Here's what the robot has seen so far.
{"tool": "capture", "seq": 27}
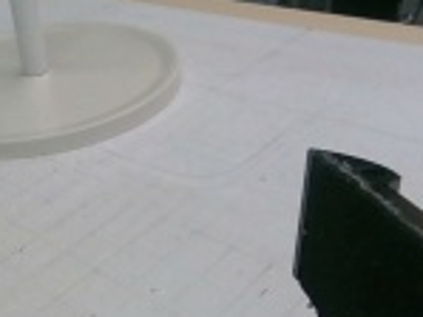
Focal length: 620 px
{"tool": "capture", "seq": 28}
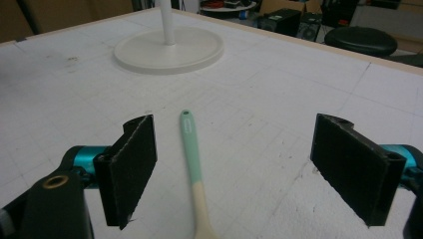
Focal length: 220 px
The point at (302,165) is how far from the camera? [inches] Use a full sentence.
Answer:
The point at (302,165) lies at roughly 8.2 in from the camera.
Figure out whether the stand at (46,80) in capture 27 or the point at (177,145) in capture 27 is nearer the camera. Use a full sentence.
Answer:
Of the point at (177,145) in capture 27 and the stand at (46,80) in capture 27, the camera is closer to the point at (177,145) in capture 27.
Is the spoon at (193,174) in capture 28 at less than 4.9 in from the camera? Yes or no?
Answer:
no
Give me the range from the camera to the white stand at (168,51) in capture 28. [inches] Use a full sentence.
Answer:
Looking through the camera, the white stand at (168,51) in capture 28 is about 15.4 in away.
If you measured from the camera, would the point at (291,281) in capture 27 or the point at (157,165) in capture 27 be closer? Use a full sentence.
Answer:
The nearer to the camera, of the point at (291,281) in capture 27 and the point at (157,165) in capture 27, is the point at (291,281) in capture 27.
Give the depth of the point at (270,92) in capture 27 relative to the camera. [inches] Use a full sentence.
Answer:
The range from the camera to the point at (270,92) in capture 27 is 16.6 in.
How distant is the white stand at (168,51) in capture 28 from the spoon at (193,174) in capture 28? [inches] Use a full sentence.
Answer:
The distance from the spoon at (193,174) in capture 28 to the white stand at (168,51) in capture 28 is 10.5 in.
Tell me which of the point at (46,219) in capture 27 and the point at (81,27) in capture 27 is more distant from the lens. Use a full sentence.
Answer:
As for the point at (46,219) in capture 27 and the point at (81,27) in capture 27, the farther away is the point at (81,27) in capture 27.
